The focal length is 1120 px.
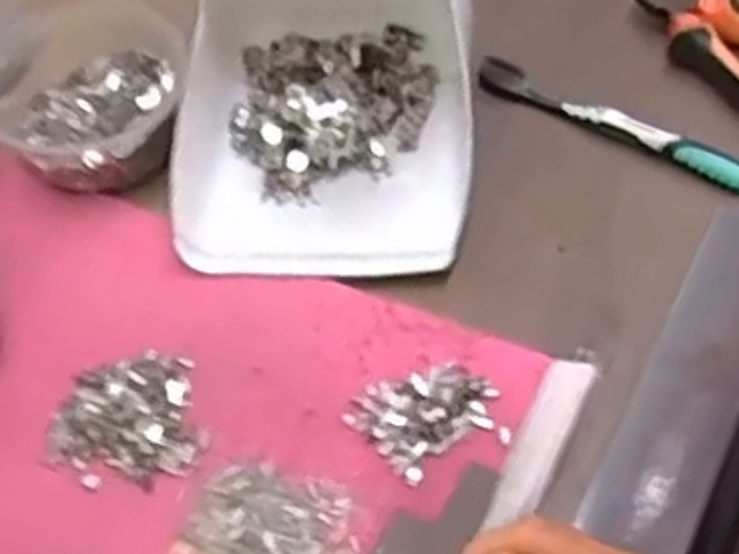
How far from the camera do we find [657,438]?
1.647ft

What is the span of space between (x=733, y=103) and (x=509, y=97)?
12.7 centimetres

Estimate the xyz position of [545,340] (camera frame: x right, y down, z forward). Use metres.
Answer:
(0.086, 0.031, 0.540)

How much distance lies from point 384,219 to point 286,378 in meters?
0.103

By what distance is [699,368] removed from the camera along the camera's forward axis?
518 mm

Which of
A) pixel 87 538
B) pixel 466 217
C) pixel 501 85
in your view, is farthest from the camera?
pixel 501 85

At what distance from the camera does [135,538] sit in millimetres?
504

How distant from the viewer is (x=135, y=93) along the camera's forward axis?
636 millimetres

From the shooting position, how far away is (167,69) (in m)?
0.628

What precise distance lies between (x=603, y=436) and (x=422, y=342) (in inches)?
3.88

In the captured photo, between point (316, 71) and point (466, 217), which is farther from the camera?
point (316, 71)

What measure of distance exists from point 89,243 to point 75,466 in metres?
0.124

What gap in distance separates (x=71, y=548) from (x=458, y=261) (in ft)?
0.739

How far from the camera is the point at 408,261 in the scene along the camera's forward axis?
1.873ft

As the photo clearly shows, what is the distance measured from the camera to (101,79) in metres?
0.656

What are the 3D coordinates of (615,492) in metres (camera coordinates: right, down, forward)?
(0.110, 0.096, 0.490)

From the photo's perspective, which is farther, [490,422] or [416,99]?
[416,99]

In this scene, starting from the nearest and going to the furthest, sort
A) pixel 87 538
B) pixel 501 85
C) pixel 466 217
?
pixel 87 538 < pixel 466 217 < pixel 501 85

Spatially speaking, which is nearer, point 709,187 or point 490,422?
point 490,422

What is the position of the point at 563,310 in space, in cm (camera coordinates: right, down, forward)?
(9.7, 1.7, 55.2)

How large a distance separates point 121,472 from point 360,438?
0.109 m

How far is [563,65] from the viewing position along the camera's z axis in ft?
2.124

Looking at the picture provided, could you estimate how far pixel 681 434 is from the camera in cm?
50.1
